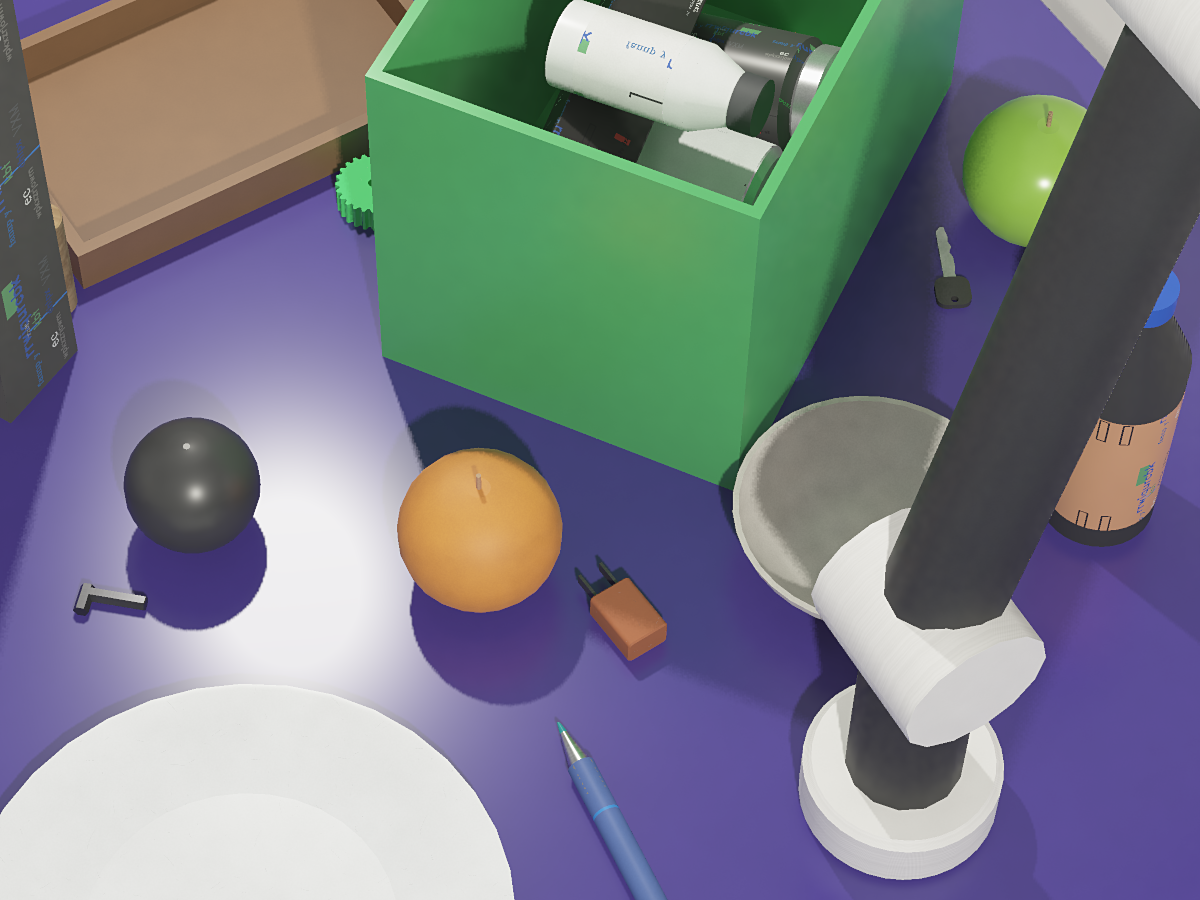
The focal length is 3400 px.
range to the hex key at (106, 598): 1.7 meters
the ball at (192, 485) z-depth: 1.6 meters
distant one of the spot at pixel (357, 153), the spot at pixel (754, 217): the spot at pixel (357, 153)
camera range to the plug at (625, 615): 1.7 meters
